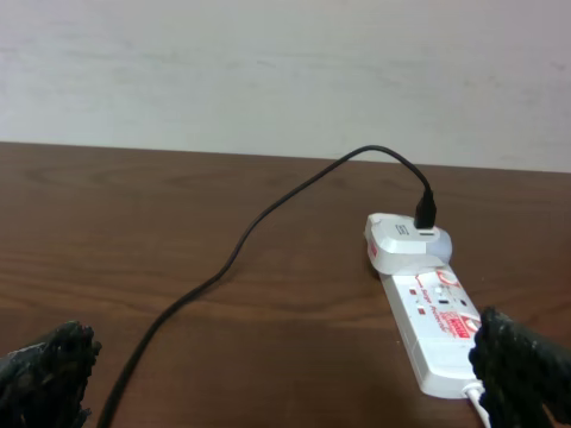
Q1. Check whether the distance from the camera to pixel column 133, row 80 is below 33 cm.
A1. No.

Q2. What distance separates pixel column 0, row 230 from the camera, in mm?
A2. 407 mm from the camera.

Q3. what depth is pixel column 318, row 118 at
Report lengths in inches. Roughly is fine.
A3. Around 23 in.

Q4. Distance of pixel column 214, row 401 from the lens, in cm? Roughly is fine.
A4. Its depth is about 26 cm.

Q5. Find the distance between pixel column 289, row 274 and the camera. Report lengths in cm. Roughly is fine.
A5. Close to 38 cm.

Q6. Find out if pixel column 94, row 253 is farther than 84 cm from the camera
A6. No.

